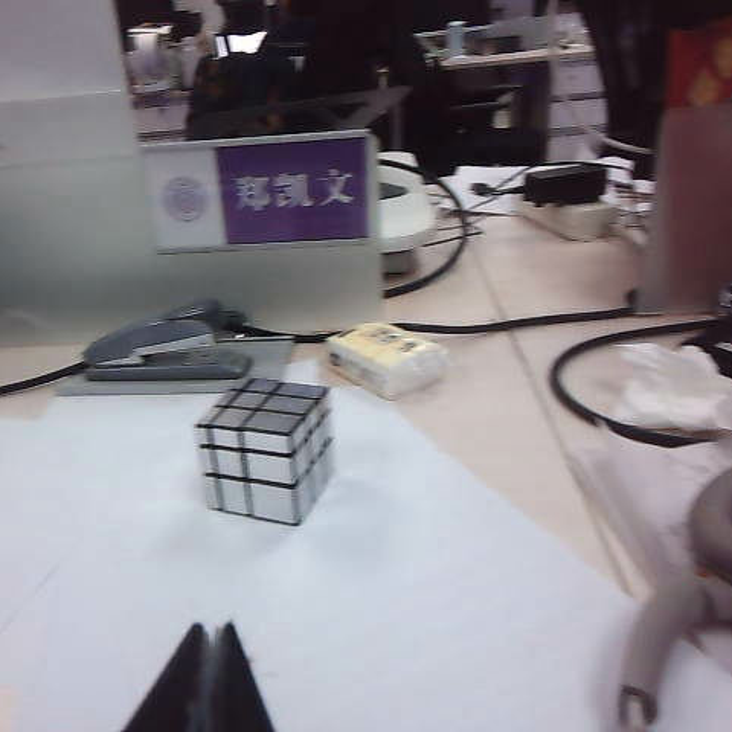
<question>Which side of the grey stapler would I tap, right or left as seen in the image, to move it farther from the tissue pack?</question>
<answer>right</answer>
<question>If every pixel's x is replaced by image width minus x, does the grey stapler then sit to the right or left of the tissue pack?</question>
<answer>right</answer>
